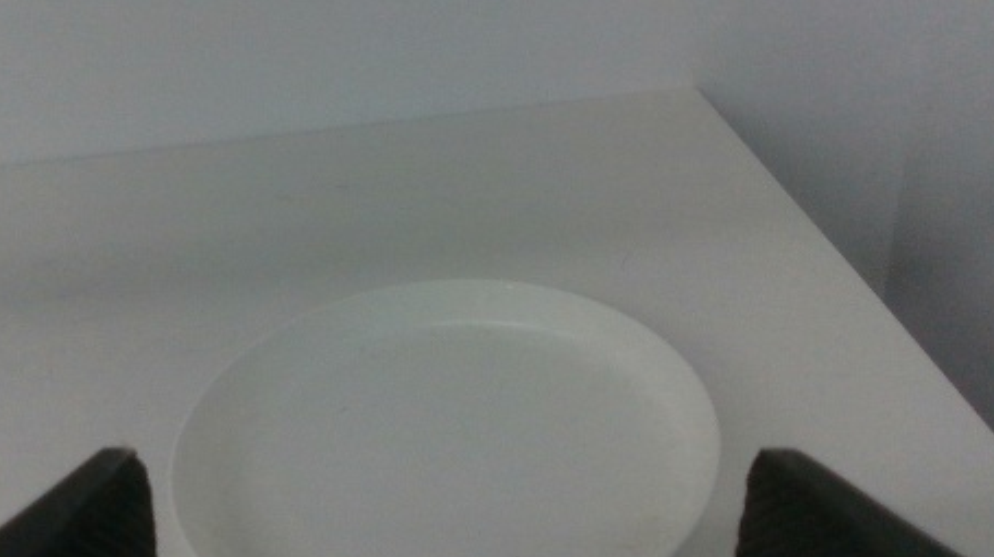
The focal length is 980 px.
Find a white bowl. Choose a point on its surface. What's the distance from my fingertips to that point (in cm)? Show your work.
Where the fingertips would meet: pixel (441, 522), depth ≈ 11.9 cm
White bowl: pixel (446, 453), depth ≈ 35.6 cm
Forward = object depth − fingertip depth = 35.6 − 11.9 = 23.7 cm
Right of the fingertips ≈ 1.6 cm
Down from the fingertips ≈ 3.9 cm
Total distance = √(forward² + right² + down²) = √(23.7² + 1.6² + 3.9²) = 24.1 cm
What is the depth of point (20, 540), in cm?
9.1
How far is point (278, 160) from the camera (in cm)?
62.2
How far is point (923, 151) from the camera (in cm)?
63.9
